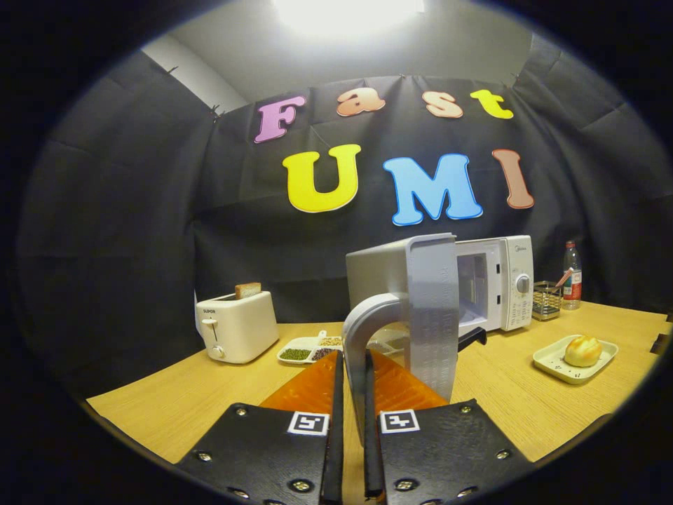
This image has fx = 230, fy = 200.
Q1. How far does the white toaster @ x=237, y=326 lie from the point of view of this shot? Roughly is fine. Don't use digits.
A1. forty-four centimetres

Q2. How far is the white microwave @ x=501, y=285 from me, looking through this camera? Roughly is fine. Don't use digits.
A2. thirty-nine centimetres

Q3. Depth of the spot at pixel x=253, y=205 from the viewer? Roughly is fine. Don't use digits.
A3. eighty-six centimetres

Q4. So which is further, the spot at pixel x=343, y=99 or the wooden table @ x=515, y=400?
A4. the spot at pixel x=343, y=99

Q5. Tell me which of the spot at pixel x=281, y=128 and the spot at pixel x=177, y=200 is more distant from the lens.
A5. the spot at pixel x=281, y=128

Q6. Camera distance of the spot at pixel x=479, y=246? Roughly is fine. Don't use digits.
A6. forty centimetres

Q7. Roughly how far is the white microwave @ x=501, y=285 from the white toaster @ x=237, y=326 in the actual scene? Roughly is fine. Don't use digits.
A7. fifty-eight centimetres

